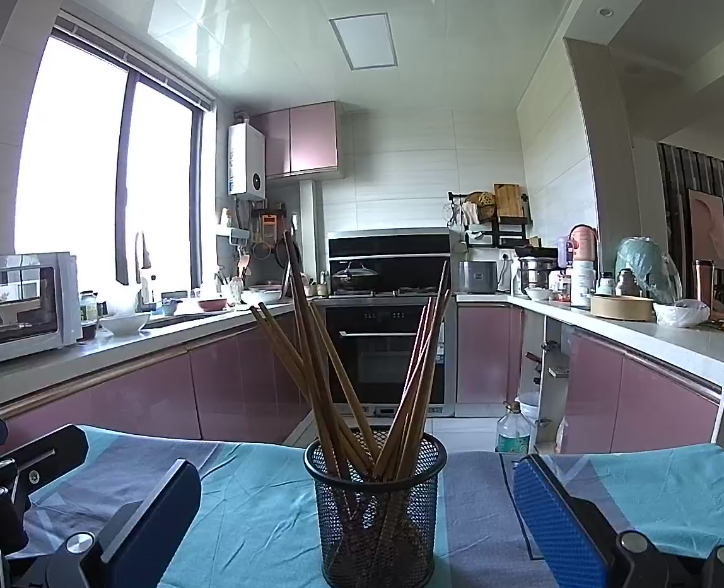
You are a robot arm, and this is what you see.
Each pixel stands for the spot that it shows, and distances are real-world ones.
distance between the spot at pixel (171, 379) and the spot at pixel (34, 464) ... 1.0 m
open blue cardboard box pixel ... can't see any open blue cardboard box
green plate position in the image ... can't see any green plate
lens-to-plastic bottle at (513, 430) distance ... 1.6 m
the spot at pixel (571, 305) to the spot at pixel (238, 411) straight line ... 1.5 m
